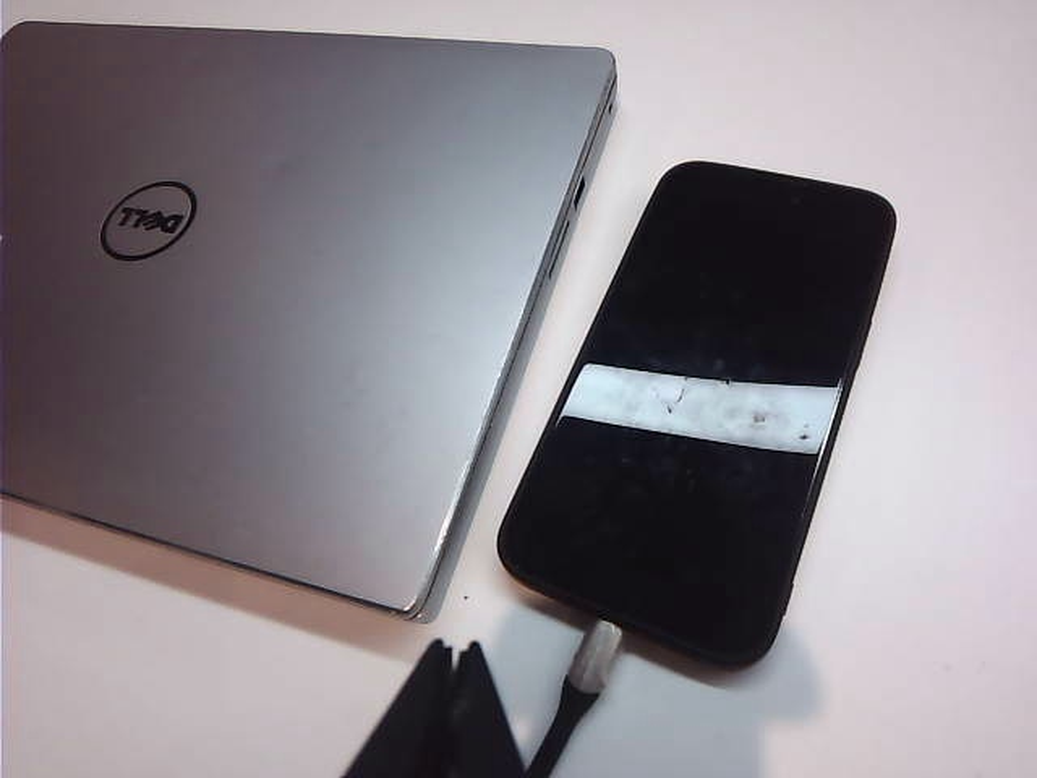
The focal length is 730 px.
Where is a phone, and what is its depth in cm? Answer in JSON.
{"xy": [665, 501], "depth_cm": 21.0}
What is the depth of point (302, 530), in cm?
21.7
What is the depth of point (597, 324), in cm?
24.3
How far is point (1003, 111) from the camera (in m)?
0.272
